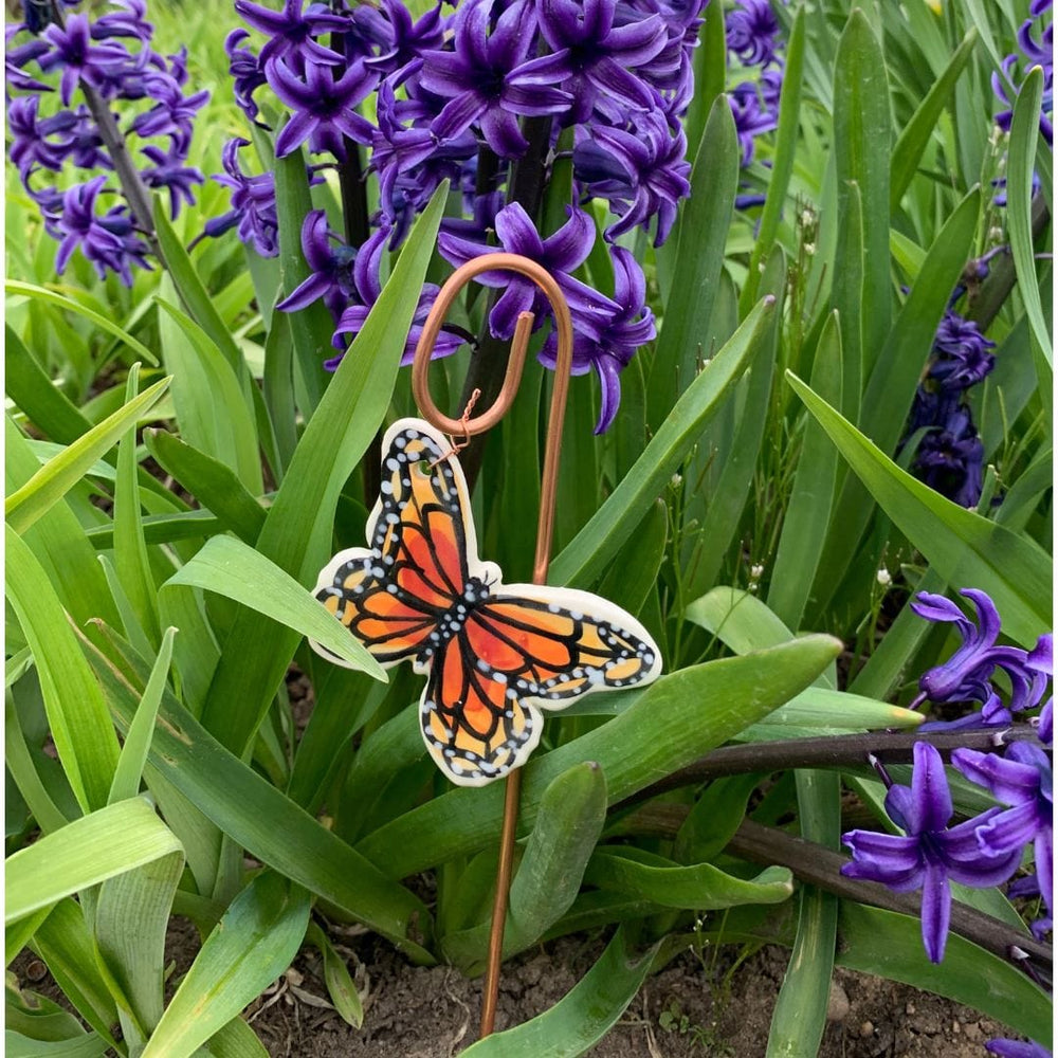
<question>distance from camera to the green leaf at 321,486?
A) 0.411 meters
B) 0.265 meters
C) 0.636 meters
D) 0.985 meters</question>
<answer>A)</answer>
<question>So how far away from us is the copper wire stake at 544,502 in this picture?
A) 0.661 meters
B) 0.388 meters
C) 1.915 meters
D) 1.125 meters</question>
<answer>B)</answer>
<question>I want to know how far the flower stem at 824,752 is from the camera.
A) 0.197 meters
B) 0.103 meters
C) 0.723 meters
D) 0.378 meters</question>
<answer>D)</answer>
